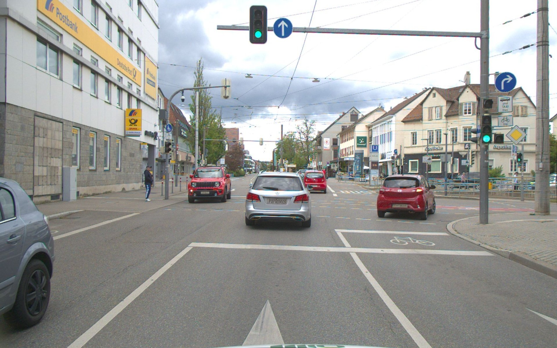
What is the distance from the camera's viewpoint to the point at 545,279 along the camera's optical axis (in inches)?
284

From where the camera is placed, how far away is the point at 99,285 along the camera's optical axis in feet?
20.4

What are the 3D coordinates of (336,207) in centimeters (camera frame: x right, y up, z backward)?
(225, -148, -1976)

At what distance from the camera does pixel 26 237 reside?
442cm

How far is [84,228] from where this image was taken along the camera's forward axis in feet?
41.0

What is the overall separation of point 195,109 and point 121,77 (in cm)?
4590

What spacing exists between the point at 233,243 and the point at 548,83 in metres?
13.8

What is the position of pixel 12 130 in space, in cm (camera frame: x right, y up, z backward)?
(-960, 137, -1659)

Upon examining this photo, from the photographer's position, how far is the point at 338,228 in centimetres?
1296

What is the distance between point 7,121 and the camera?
16342 mm

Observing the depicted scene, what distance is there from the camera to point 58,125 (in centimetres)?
2032

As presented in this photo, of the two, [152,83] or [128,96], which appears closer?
[128,96]

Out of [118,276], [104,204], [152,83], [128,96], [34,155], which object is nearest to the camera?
[118,276]

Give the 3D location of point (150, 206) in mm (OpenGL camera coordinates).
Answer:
(-5619, -1408, -19827)

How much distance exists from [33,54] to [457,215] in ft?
56.8

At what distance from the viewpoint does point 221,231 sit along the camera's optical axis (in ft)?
38.1

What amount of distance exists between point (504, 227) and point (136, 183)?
26802 millimetres

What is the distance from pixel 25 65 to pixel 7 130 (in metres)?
2.73

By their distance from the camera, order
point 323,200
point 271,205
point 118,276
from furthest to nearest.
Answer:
point 323,200, point 271,205, point 118,276

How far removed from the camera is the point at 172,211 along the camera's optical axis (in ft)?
58.9

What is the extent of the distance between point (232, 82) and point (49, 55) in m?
8.54

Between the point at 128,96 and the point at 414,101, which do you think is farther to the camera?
the point at 414,101

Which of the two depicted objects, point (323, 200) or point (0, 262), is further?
point (323, 200)
